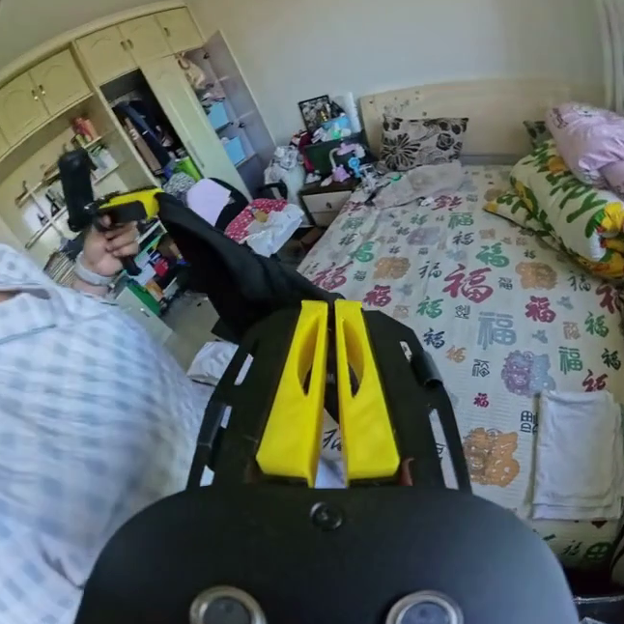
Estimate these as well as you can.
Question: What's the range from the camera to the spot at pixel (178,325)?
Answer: About 2.21 m.

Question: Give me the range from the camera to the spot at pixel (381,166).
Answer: Its depth is about 1.60 m.

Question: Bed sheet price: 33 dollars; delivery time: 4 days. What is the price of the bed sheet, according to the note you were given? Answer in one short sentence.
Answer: The bed sheet costs 33 dollars.

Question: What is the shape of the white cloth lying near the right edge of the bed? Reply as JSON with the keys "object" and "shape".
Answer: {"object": "white cloth", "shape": "rectangular"}

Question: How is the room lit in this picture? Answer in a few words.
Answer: Fairly bright, soft daylight

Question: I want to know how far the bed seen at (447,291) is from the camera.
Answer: 0.87 m or so.

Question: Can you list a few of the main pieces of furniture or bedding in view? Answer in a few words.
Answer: Bed, pillows, cabinets, nightstand

